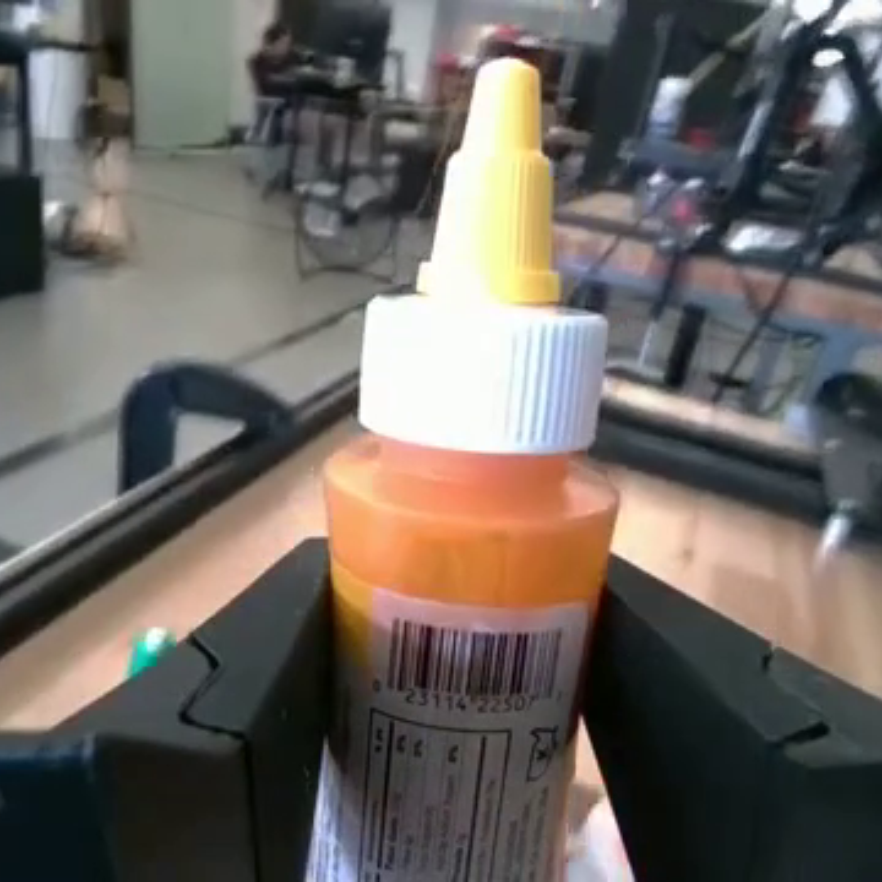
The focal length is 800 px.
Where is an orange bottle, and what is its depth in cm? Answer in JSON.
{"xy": [471, 518], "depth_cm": 8.0}
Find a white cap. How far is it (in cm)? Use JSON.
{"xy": [481, 371], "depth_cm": 7.9}
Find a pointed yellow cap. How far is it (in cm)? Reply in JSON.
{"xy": [486, 265], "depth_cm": 8.3}
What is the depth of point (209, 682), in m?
0.066
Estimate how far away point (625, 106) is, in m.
2.827
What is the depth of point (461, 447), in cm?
8.1
